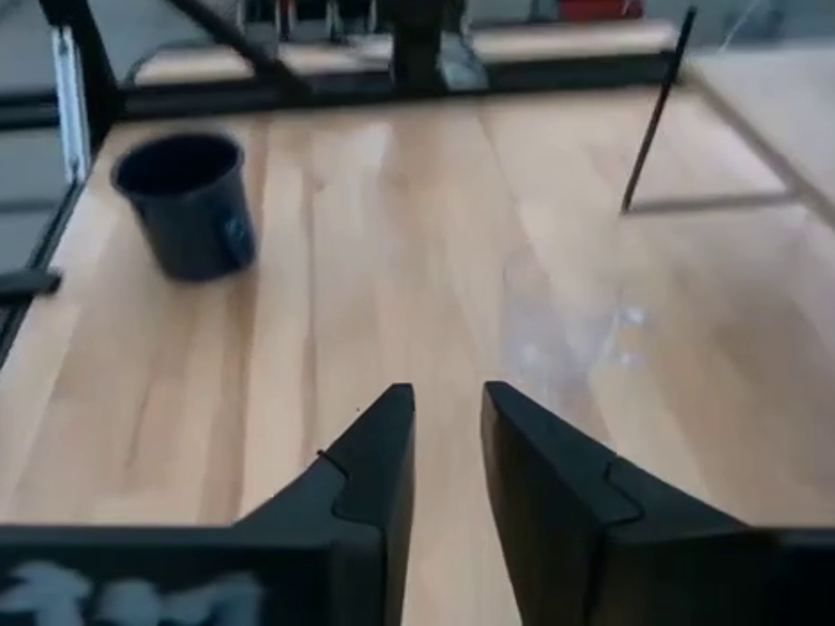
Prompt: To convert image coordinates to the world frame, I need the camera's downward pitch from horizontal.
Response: 47°

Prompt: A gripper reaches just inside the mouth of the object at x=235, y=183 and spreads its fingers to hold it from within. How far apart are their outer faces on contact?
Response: 86 mm

